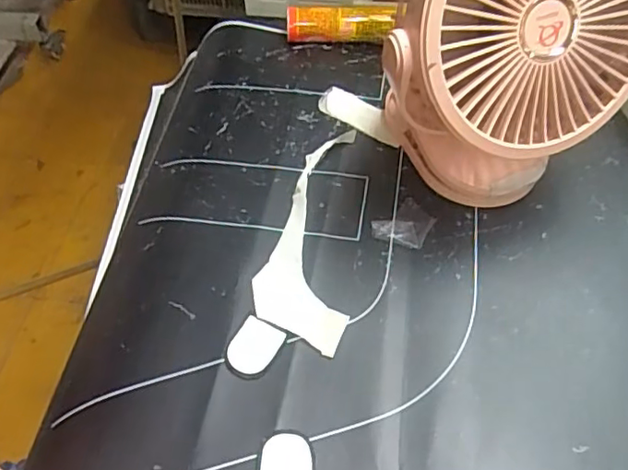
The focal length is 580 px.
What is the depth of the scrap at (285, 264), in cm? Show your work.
Endpoints: (333, 138), (325, 357)
True span ≈ 13.3 cm
Span in pixels = √((333 - 325)² + (357 - 138)²) = 219 px
Distance = focal length × true span / span in pixels = 580 × 13.3 / 219 = 35.2 cm
